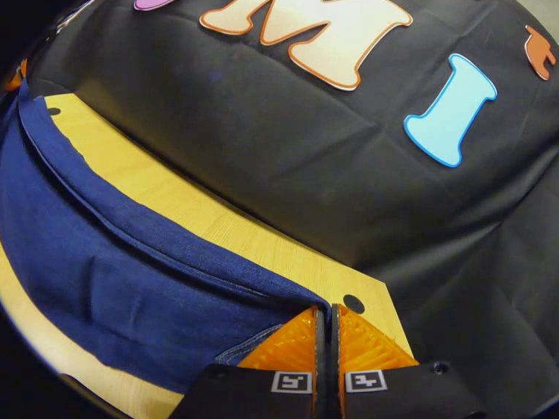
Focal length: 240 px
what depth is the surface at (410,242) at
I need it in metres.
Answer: 0.533 m
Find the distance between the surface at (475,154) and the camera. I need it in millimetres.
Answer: 381 mm
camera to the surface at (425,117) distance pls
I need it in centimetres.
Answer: 35.1 cm
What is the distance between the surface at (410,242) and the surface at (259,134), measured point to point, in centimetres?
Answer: 47.0 cm
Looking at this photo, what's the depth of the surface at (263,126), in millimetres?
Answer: 380 mm
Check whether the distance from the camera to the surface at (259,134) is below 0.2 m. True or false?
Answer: false
